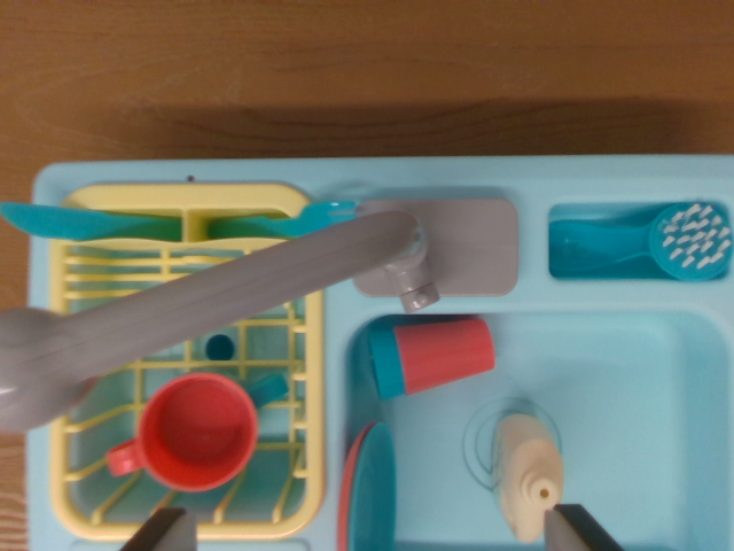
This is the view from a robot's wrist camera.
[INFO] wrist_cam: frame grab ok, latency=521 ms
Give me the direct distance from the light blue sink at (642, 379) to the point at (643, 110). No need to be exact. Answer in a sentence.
They're about 0.18 metres apart.
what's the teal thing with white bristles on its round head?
a scrub brush
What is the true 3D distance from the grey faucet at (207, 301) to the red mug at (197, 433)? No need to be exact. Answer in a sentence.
They're about 0.22 metres apart.
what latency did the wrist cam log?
521 ms
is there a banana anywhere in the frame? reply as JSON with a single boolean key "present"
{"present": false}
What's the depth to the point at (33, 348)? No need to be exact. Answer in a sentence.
I'd estimate 0.18 metres.
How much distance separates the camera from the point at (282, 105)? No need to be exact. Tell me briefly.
Estimated at 0.47 metres.
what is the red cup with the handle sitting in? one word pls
rack
